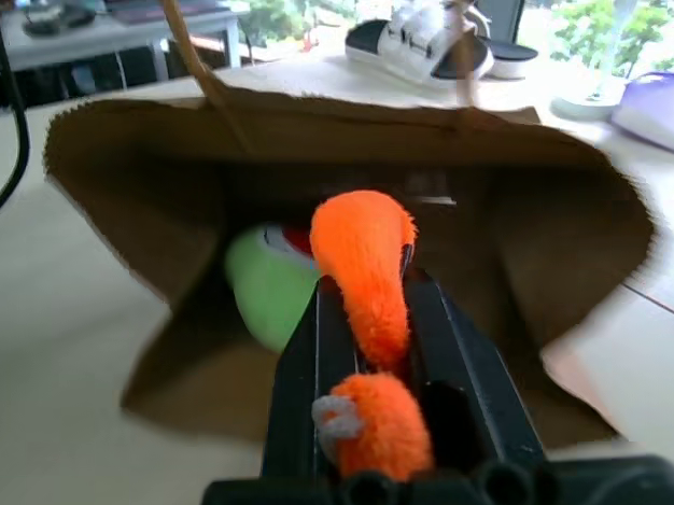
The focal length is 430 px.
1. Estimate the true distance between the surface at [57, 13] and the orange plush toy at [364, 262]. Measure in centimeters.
Around 126.6 cm.
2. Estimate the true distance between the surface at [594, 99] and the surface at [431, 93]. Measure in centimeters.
Around 18.7 cm.
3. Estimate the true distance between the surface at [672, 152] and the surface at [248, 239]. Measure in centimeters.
Around 43.2 cm.
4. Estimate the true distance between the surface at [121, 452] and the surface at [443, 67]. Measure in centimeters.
Around 51.1 cm.
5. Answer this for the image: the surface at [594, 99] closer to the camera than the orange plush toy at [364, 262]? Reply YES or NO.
NO.
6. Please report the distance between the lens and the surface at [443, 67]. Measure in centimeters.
That's 51.6 cm.
